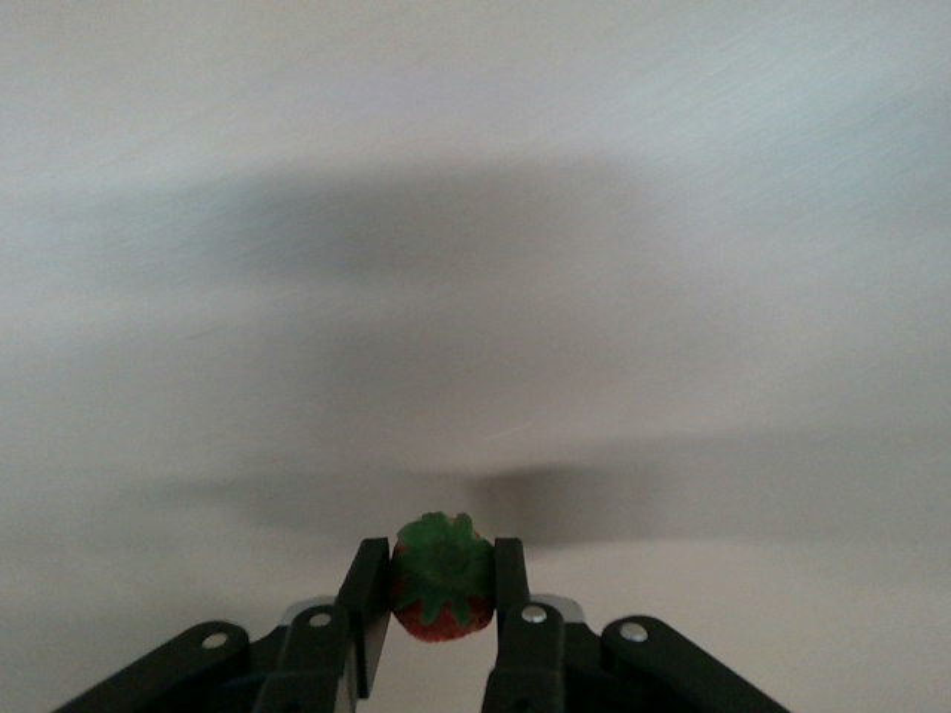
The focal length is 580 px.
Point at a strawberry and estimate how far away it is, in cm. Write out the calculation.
Position in the image: (443, 565)
Edges: (442, 513), (442, 640)
Size in pixels = 640 − 513 = 127 px
True size ≈ 3.2 cm
Distance = focal length × true size ÷ size in pixels = 580 × 3.2 ÷ 127 = 14.6 cm
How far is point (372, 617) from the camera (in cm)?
13.2
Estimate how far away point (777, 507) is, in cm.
18.5
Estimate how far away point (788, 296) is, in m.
0.164
